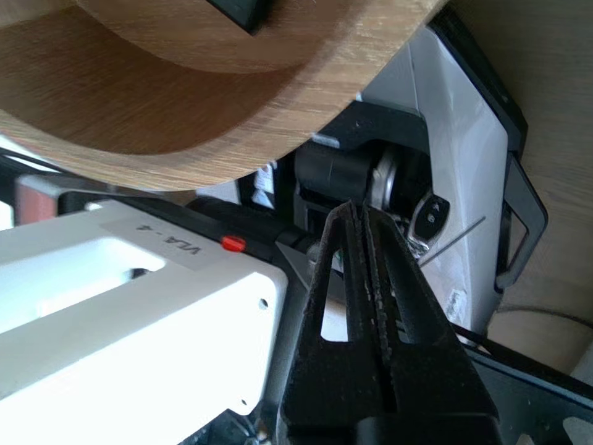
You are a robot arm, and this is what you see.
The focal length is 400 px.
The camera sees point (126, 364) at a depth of 21.0 cm.
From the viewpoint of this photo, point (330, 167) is 67.9 cm away.
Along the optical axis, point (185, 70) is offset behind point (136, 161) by 9.6 cm.
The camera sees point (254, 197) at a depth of 75.4 cm.
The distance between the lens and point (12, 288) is 25.7 cm.
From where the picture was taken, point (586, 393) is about 23.1 cm away.
